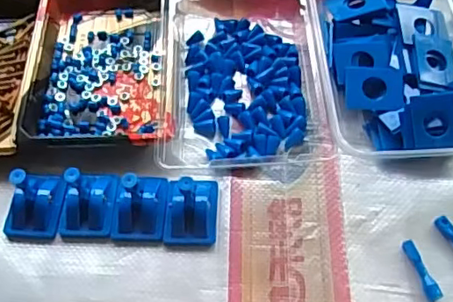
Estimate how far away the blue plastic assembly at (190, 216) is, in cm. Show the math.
Opposite edges: (189, 177), (189, 247)
Actual span ≈ 4.6 cm
Span in the image = 247 - 177 = 70 px
Focal length ≈ 550 px
Depth = focal length · actual span / span in the image = 550 · 4.6 / 70 = 36.1 cm
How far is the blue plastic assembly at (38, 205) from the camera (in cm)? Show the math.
Opposite edges: (23, 169), (23, 241)
Actual span ≈ 4.6 cm
Span in the image = 241 - 169 = 72 px
Depth = focal length · actual span / span in the image = 550 · 4.6 / 72 = 35.1 cm
